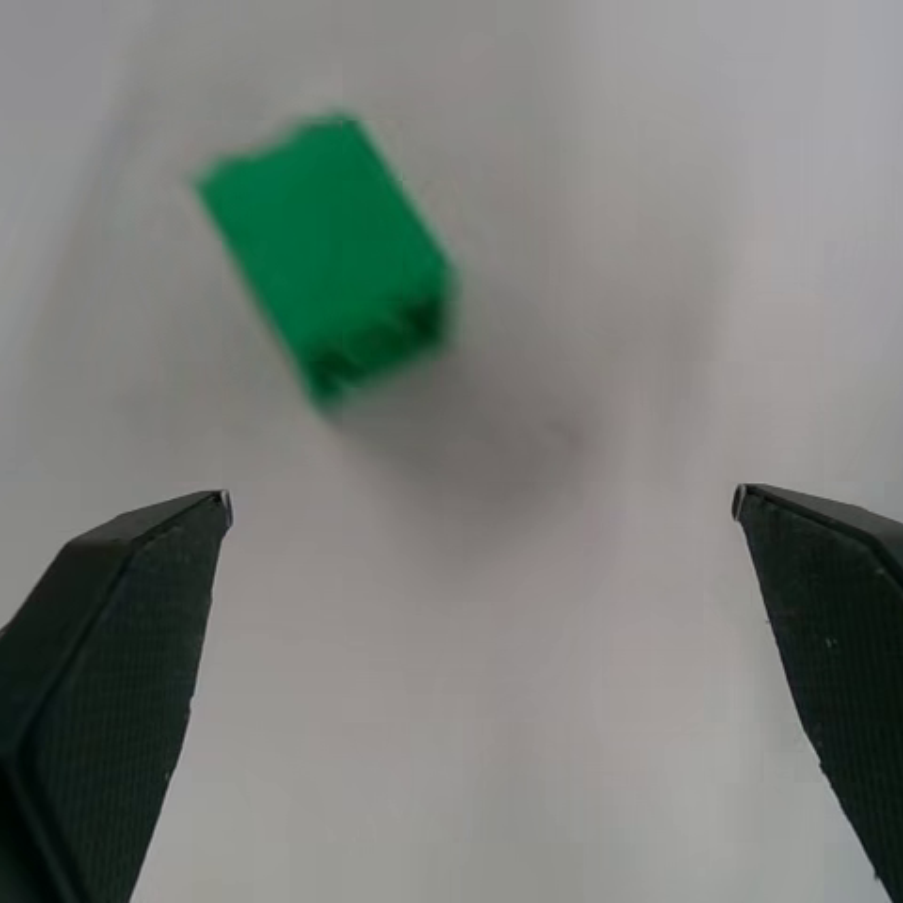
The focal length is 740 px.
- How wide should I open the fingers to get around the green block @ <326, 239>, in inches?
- 1.2 inches
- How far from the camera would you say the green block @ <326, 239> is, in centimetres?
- 12.7 centimetres
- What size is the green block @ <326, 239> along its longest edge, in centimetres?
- 4.7 centimetres
